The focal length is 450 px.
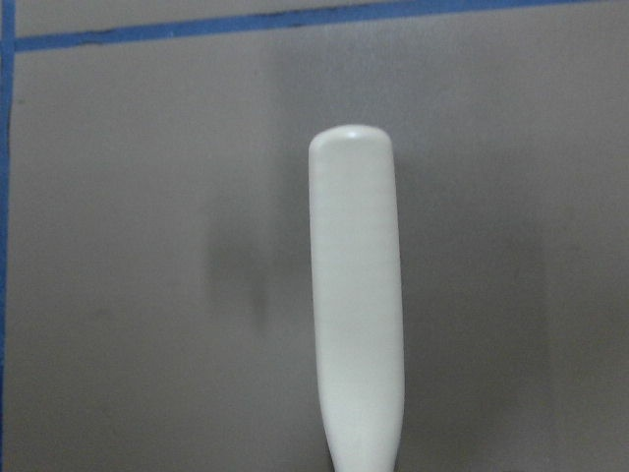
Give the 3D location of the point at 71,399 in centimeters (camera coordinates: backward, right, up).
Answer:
(-27.8, -15.0, -10.1)

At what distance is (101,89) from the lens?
11.25 inches

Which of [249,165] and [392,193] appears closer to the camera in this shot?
[392,193]

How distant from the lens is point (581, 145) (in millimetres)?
248

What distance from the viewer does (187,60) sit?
0.916 feet

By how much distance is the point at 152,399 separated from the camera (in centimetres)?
27.1

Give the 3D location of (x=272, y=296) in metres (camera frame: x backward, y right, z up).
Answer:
(-0.265, -0.025, -0.036)

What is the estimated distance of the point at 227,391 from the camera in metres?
0.266

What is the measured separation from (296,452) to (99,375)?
128mm

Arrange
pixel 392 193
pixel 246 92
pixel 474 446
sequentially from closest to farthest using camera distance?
pixel 392 193, pixel 474 446, pixel 246 92

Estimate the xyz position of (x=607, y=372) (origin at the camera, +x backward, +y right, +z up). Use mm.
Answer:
(-240, 155, -73)

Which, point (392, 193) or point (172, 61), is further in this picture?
point (172, 61)

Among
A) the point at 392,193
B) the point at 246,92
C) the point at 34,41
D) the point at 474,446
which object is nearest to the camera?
the point at 392,193

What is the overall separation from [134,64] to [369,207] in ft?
0.608

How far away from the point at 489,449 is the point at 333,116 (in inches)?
8.04

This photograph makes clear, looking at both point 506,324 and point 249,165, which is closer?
point 506,324

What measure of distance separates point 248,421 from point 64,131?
8.37 inches

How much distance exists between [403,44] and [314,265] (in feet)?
0.477

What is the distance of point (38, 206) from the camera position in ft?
0.942

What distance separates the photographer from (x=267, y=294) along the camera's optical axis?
0.870 feet

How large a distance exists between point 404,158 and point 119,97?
7.09 inches

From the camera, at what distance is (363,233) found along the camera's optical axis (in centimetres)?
20.1

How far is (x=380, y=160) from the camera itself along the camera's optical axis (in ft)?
0.670
